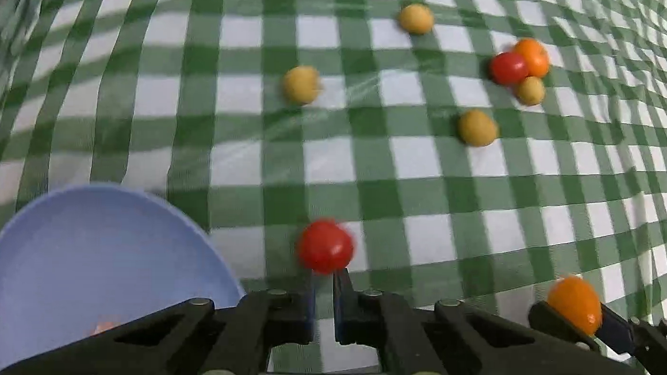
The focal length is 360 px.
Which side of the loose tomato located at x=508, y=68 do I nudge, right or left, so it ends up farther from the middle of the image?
Left

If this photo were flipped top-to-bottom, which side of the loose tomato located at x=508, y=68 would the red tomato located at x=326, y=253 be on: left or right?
Left

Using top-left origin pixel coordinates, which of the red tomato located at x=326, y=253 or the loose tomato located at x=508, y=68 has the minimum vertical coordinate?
The loose tomato

